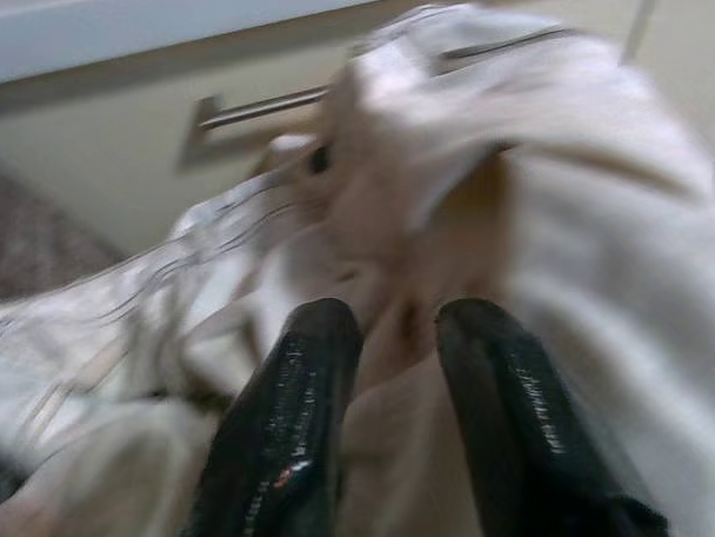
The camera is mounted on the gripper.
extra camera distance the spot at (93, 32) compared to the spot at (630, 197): 16.3 cm.
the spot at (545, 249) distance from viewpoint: 10.6 cm.
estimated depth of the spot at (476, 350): 7.7 cm.
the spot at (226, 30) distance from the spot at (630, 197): 27.0 cm.
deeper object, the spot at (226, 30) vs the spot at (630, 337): The spot at (226, 30).
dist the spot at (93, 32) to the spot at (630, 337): 31.3 cm.
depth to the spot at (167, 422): 21.4 cm.
